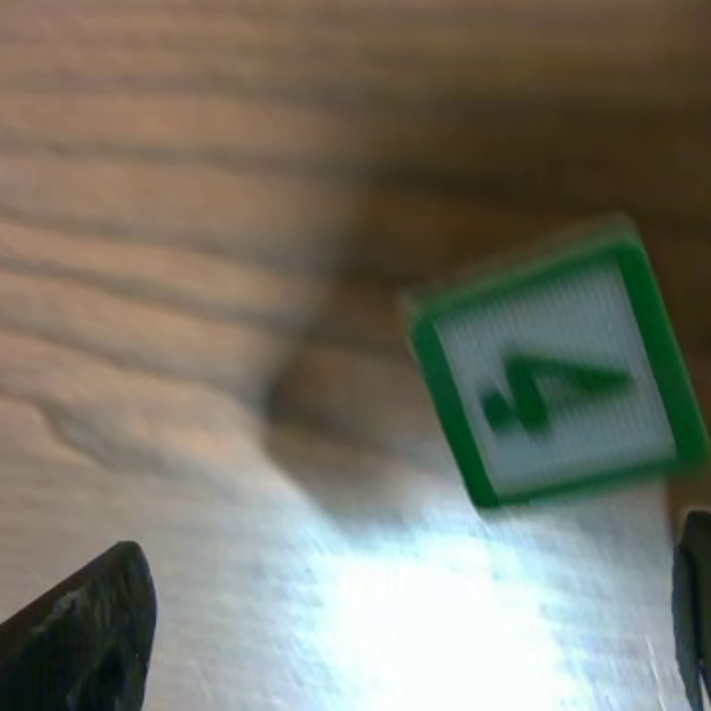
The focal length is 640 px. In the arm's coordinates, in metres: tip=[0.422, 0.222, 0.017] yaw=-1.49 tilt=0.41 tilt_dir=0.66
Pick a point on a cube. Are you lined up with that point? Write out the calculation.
Cube: pixel (553, 372)
Spot straight below the gripper: (426, 532)
Error right in the image ≈ 0.023 m
Error up in the image ≈ 0.033 m
Image right, in the arm's axes = (cos(yaw), sin(yaw)) = (cos(-1.49), sin(-1.49)) = (0.081, -0.997)
Image up, in the arm's axes = (-sin(yaw), cos(yaw)) = (0.997, 0.081)
Move = error right × image right + error up × image up = 0.023 × (0.081, -0.997) + 0.033 × (0.997, 0.081) = (0.035, -0.020) m
Target = tip + move = (0.422, 0.222) + (0.035, -0.020) = (0.457, 0.202) m
Distance to move = √(0.035² + (-0.020)²) = 0.040 m
Lined up (within 0.02 m)? 0.040 ≥ 0.02, so no
